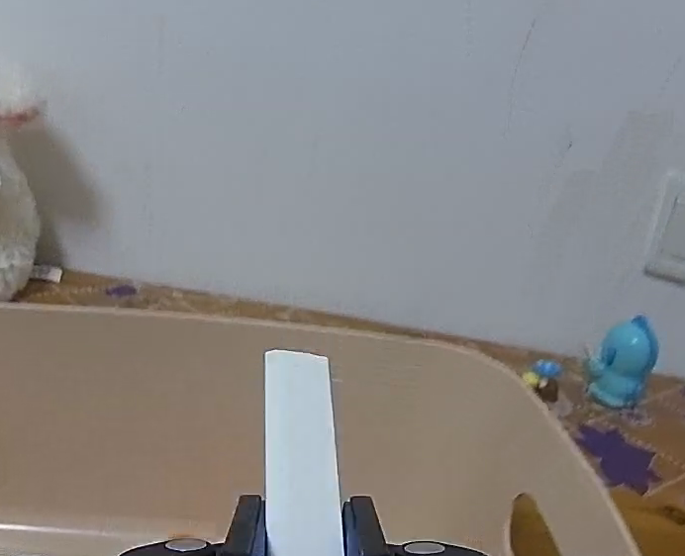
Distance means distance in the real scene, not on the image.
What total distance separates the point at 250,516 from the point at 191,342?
191 mm

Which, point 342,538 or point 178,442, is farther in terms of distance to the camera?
point 178,442

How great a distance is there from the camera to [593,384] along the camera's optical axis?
0.552 m

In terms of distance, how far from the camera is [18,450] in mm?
309

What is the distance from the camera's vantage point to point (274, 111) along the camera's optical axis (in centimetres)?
56.7

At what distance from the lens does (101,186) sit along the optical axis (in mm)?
600

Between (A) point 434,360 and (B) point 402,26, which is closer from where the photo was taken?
(A) point 434,360

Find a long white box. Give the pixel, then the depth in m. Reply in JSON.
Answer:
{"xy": [302, 473], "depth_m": 0.130}

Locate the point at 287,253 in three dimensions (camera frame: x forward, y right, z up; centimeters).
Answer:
(60.8, -4.5, 2.0)

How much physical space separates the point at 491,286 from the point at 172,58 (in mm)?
316

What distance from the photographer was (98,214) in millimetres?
609

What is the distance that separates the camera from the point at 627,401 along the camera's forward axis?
0.534 metres

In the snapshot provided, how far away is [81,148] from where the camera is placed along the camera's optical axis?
0.589m

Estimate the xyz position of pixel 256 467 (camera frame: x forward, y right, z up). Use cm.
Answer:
(32.8, -3.9, -8.6)

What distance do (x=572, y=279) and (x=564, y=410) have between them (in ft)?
0.407

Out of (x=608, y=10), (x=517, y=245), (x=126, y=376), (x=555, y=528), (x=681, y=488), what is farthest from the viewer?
(x=517, y=245)

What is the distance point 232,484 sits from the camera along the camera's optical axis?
0.328 m

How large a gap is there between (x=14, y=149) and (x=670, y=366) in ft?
1.996
